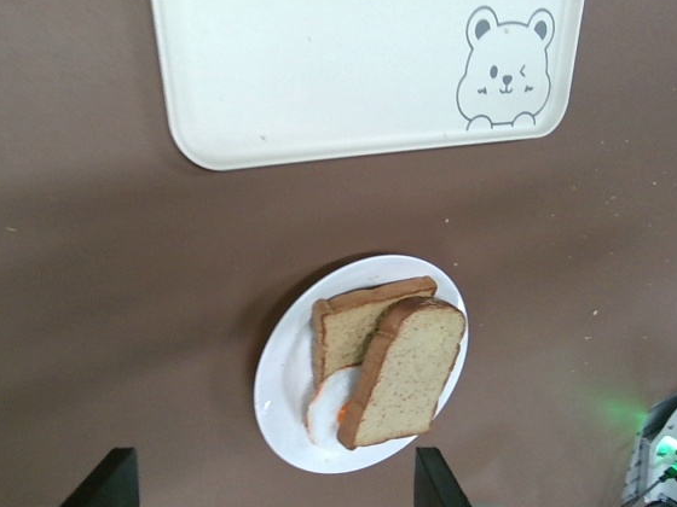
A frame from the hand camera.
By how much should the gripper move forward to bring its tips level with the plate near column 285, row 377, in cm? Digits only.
24.2
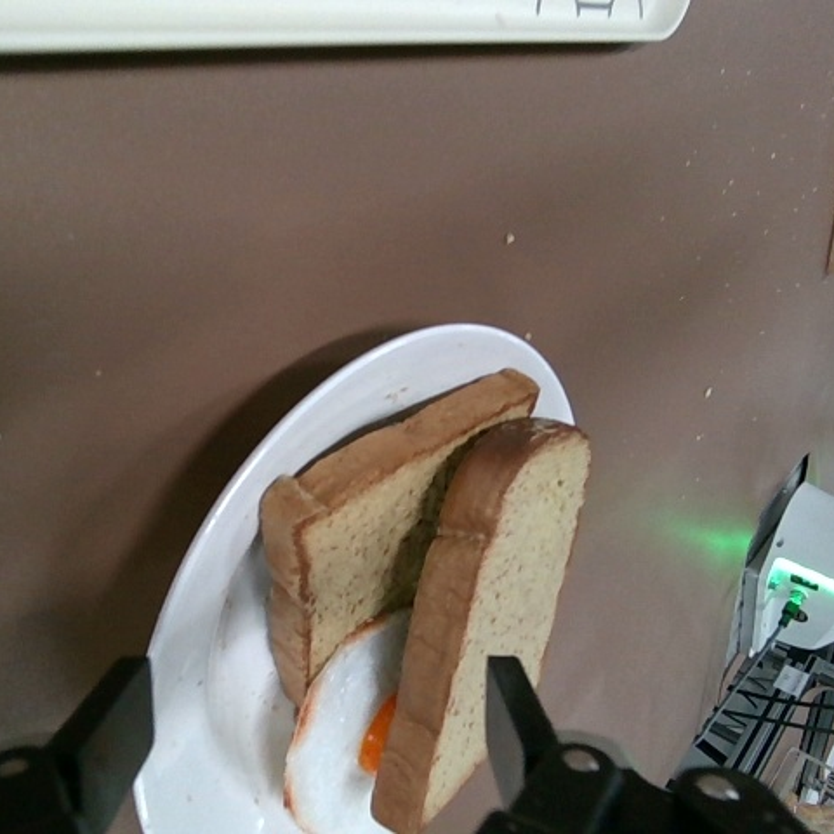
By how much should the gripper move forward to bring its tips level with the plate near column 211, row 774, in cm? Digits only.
4.1
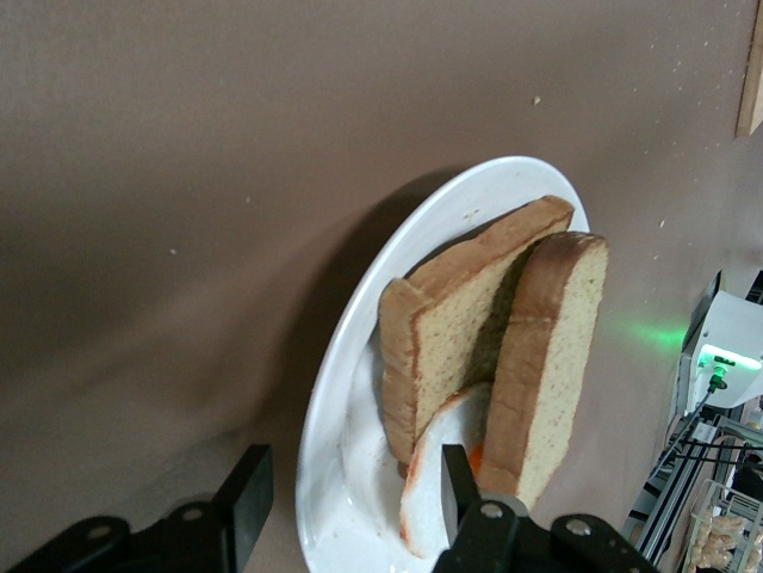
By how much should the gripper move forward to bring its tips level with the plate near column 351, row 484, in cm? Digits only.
2.7
